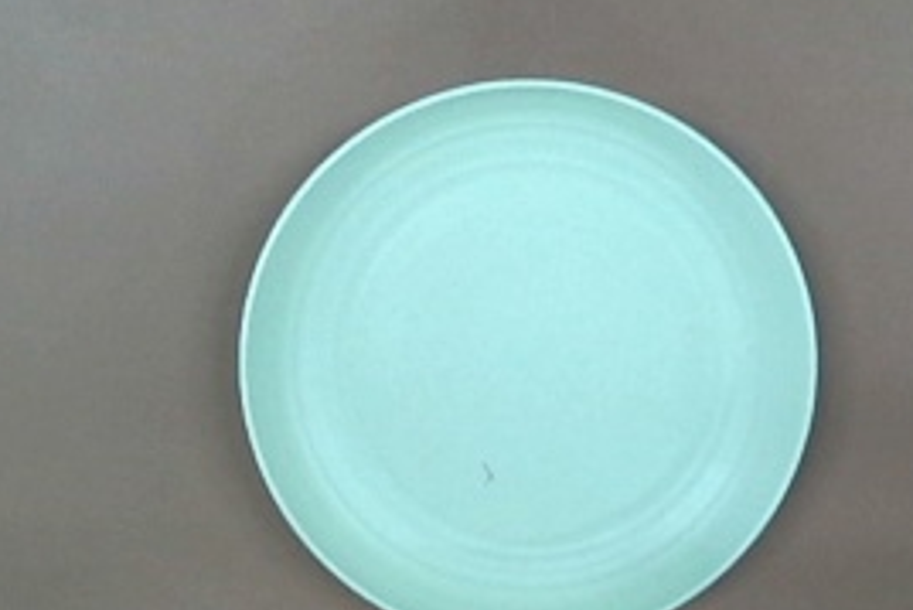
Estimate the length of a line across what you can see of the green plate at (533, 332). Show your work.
Actual size ≈ 22.5 cm
Edge pixels: (240, 364), (815, 364)
Apparent size = 815 − 240 = 575 px
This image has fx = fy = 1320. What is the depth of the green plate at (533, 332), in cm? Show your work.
Distance from the camera = focal length × actual size / apparent size = 1320 × 22.5 / 575 = 51.7 cm
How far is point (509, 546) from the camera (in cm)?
53.7
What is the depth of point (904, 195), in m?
0.534
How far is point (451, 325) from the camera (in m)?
0.529
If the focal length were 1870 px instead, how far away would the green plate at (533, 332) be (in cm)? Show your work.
Distance from the camera = focal length × actual size / apparent size = 1870 × 22.5 / 575 = 73.2 cm
